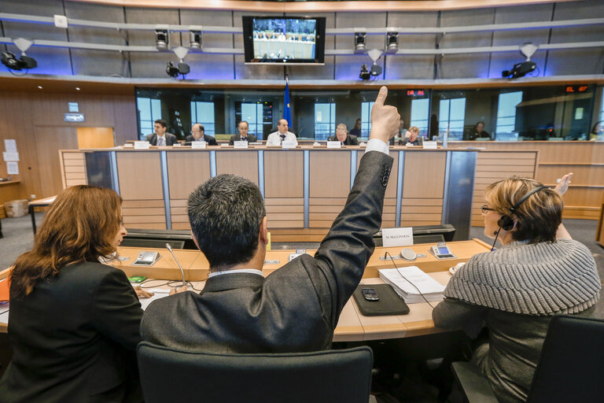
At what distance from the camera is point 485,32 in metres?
6.29

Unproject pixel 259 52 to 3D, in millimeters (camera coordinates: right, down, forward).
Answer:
(-851, -3013, 6074)

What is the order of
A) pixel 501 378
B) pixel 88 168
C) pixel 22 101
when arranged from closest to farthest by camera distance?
pixel 501 378 → pixel 88 168 → pixel 22 101

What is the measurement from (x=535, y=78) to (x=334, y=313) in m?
7.10

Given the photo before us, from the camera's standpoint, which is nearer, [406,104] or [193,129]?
[193,129]

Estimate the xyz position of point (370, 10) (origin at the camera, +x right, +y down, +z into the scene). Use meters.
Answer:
(1.46, -4.04, 6.37)

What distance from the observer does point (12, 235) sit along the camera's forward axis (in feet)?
15.3

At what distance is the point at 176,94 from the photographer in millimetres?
6668

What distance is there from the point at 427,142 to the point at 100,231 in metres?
4.08

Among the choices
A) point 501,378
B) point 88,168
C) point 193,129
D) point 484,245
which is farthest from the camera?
point 193,129

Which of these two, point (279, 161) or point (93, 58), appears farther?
point (93, 58)

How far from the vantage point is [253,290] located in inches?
25.5

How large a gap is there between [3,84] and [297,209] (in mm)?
6443

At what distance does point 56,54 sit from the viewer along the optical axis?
6.14 meters

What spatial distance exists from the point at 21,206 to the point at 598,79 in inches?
445

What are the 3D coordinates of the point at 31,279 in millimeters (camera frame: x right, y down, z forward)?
(-812, 234, 900)

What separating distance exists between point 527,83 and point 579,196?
2396 millimetres

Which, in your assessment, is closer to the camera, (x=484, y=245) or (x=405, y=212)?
(x=484, y=245)

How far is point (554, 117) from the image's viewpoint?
612 cm

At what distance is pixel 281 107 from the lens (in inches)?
270

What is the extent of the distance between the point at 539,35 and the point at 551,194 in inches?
285

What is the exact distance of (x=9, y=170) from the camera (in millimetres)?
6434

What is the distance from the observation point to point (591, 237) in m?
4.52
